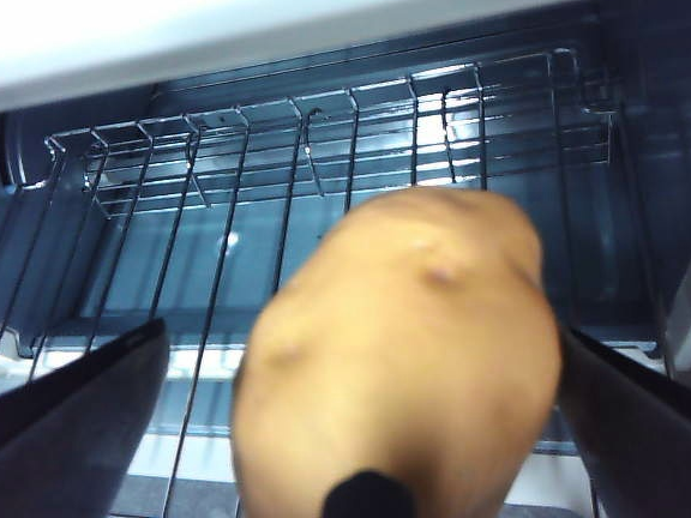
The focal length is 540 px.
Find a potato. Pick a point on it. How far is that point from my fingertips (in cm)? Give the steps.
Where the fingertips would meet: pixel (359, 332), depth ≈ 13.4 cm
Potato: pixel (398, 351), depth ≈ 8.3 cm
Ahead = object depth - fingertip depth = 8.3 - 13.4 = -5.1 cm
Right of the fingertips ≈ 0.6 cm
Down from the fingertips ≈ -0.7 cm
Distance = √(ahead² + right² + down²) = √((-5.1)² + 0.6² + (-0.7)²) = 5.2 cm
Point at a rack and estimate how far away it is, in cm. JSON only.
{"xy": [268, 182], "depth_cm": 29.2}
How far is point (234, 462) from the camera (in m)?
0.091
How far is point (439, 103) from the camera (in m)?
0.273
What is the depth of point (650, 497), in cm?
9.5
